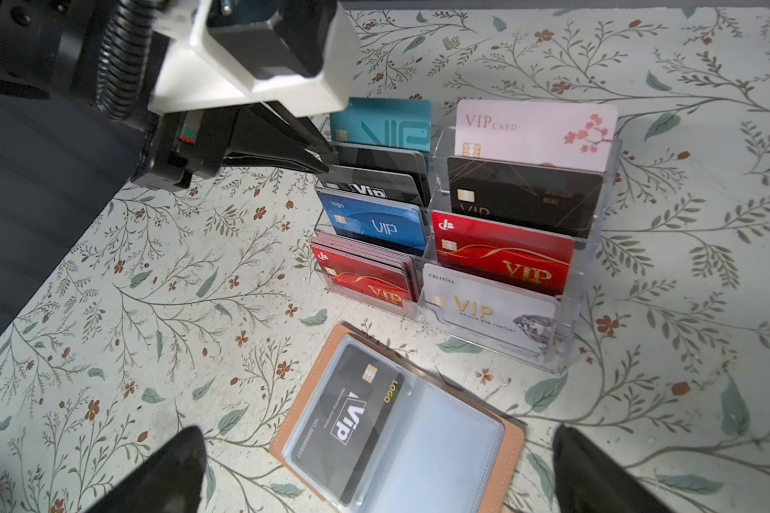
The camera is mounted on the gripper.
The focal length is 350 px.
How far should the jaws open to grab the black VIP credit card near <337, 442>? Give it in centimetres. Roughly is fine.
It's about 5 centimetres across.

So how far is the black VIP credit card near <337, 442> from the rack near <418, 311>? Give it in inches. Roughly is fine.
Close to 4 inches.

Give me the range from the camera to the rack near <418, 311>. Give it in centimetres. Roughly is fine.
Depth: 27 centimetres.

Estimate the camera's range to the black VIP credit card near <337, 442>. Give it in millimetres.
251 millimetres, roughly.

